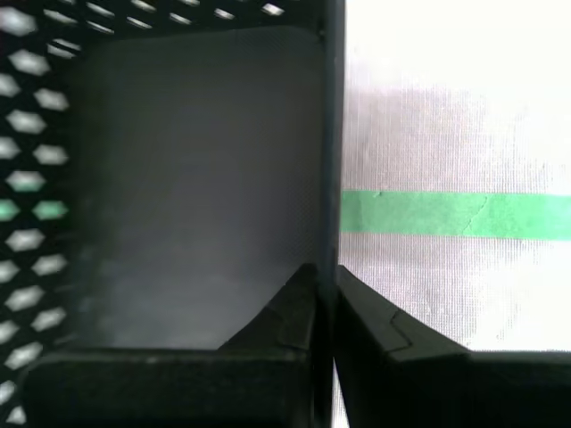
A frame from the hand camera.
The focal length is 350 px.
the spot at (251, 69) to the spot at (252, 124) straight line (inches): 1.0
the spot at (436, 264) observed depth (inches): 5.9
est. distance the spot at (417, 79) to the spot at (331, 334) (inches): 4.9
